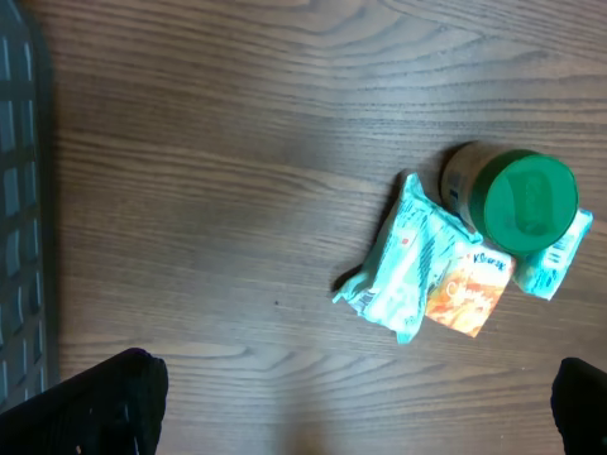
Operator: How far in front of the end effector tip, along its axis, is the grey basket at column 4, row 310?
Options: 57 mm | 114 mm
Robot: 114 mm
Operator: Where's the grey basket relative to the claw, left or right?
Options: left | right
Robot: left
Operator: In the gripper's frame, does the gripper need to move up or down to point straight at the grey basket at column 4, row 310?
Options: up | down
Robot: down
